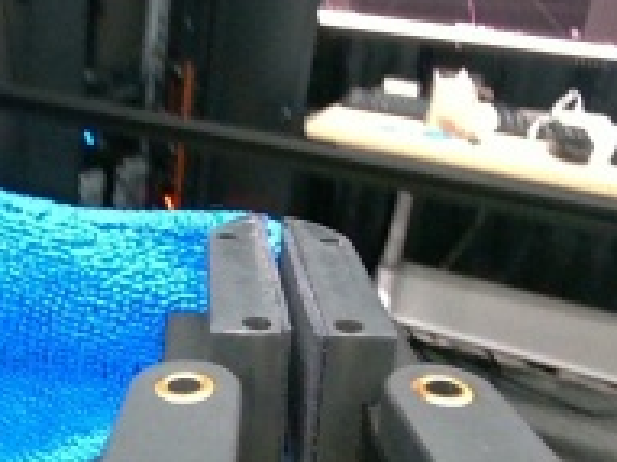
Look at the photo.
Need to know the nearer one: the point at (x=363, y=176) or the point at (x=505, y=59). -> The point at (x=363, y=176)
Depth estimate for the point at (x=253, y=98), please. -> 1.64m
distance from camera to the point at (x=411, y=4)? -> 1.41m
Depth of the point at (x=295, y=59) from the viewer? -> 1.44m
How far is the point at (x=205, y=85) from where the picture was taken? -> 1.93m
